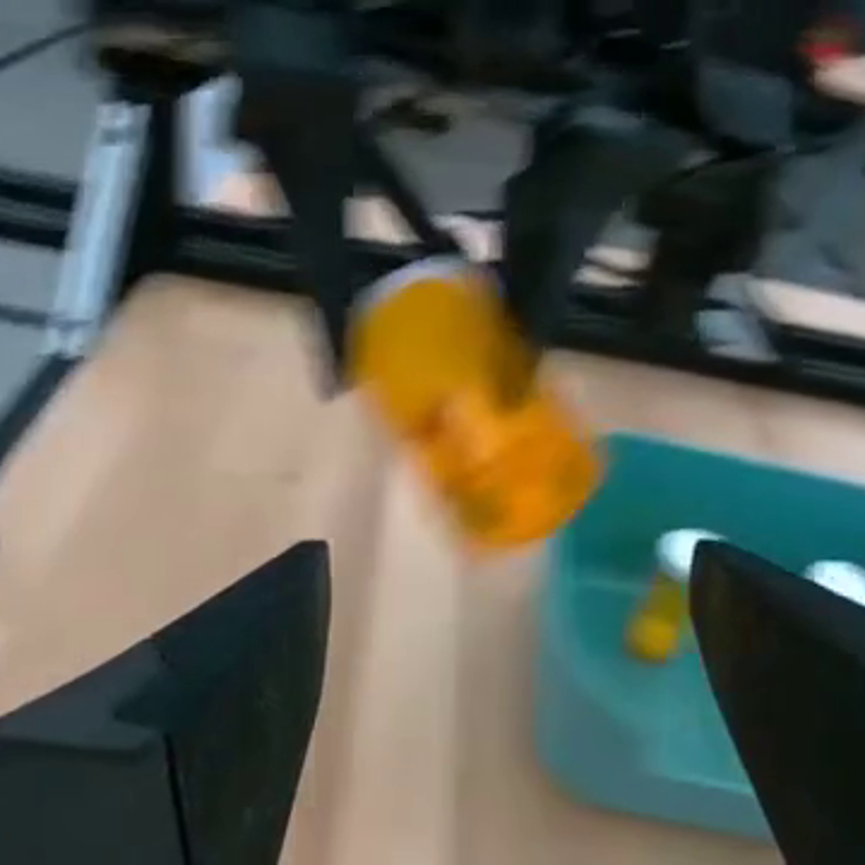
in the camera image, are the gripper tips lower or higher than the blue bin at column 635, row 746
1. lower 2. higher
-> 2
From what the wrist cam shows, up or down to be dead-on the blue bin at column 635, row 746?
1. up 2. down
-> 2
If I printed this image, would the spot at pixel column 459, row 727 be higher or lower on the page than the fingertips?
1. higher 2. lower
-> 2
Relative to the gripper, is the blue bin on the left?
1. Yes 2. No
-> 2
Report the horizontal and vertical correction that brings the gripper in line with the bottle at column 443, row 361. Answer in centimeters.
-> 0.8 cm to the left, then 0.8 cm up
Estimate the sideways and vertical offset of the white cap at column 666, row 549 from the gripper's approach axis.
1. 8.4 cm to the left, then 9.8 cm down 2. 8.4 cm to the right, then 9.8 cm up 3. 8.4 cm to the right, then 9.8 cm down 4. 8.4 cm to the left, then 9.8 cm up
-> 3
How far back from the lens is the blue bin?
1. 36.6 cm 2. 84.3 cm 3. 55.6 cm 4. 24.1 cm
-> 4
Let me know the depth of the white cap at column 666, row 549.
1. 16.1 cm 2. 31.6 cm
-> 2
